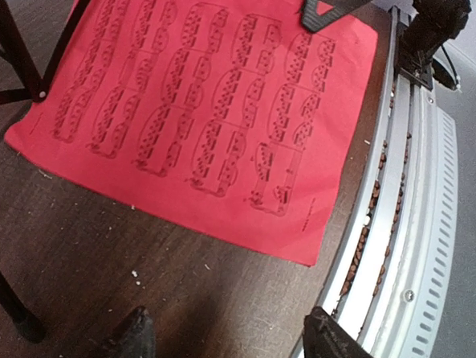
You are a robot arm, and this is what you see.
Q1. How far ahead of the fingertips is the red sheet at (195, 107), measured along the gripper's pointing direction? No need to be exact. Reply in plain English.
A1. 148 millimeters from the fingertips.

Q2. how far to strafe and how far to raise or lower to aim at the red sheet
No need to be exact. Reply in plain English.
A2. Jog 26 millimeters to the left and 55 millimeters up.

